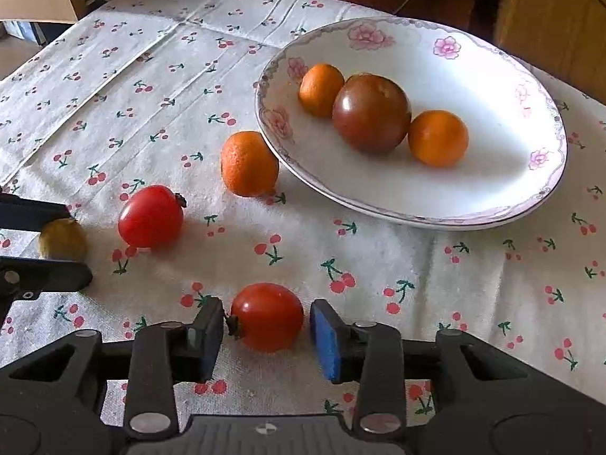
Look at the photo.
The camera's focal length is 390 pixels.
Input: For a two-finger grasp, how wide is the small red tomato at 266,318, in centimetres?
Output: 2.7 centimetres
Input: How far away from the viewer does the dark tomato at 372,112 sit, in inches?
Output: 7.4 inches
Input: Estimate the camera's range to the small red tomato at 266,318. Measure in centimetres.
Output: 14.4 centimetres
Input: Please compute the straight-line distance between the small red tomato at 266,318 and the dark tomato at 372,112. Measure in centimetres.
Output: 11.2 centimetres
